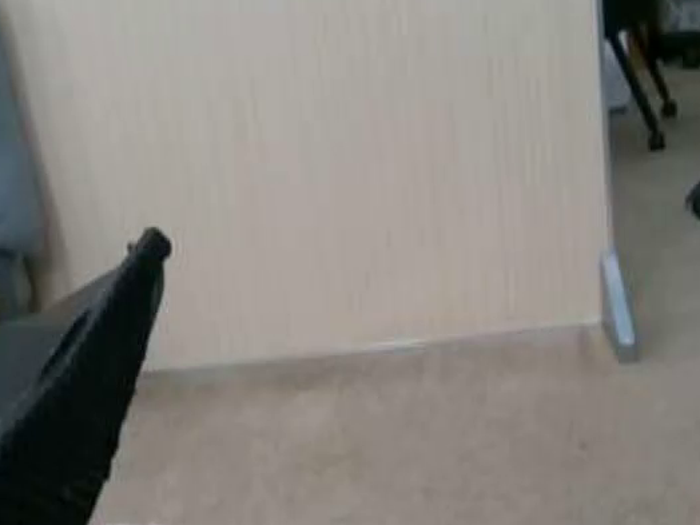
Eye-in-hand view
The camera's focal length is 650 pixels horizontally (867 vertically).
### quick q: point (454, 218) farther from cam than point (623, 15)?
No.

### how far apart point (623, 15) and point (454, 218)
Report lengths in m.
About 1.23 m.

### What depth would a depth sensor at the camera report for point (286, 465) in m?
About 1.05 m.

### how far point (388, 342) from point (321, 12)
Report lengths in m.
About 0.49 m.

